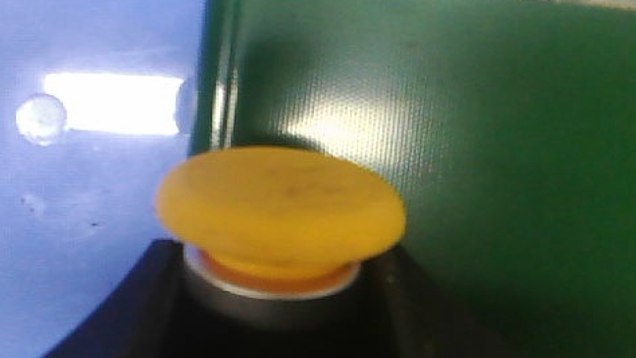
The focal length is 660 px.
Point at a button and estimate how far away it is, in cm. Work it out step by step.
Position in the image: (279, 205)
Endpoints: (159, 215), (405, 215)
Size in the image = 405 - 159 = 246 px
True size ≈ 4.3 cm
Distance from the camera = focal length × true size / size in the image = 660 × 4.3 / 246 = 11.5 cm
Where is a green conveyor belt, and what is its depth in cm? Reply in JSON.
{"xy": [486, 229], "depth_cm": 15.7}
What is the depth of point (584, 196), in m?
0.158
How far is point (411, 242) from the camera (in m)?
0.158
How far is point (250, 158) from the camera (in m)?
0.130
